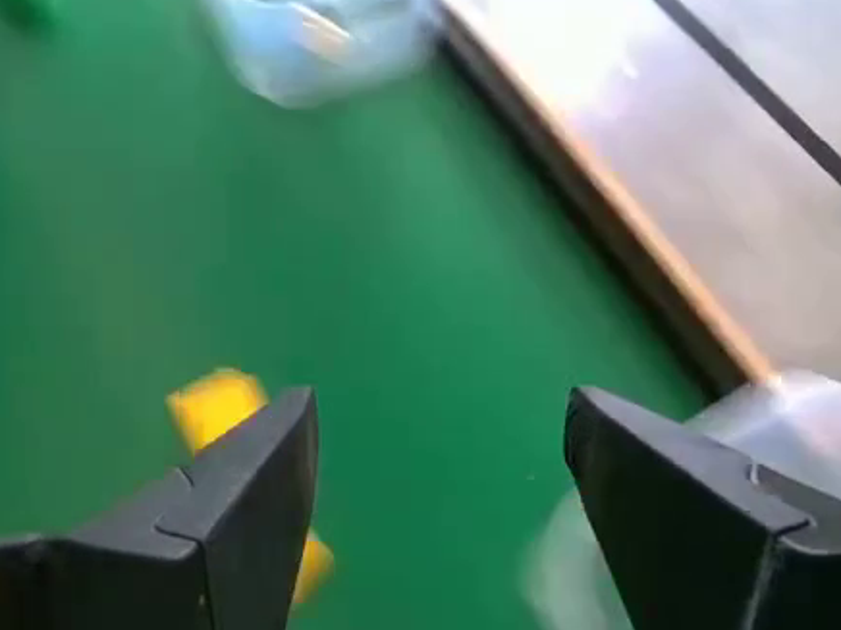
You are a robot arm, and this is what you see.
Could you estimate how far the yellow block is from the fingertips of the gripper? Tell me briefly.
The fingertips are 19.3 cm from the yellow block.
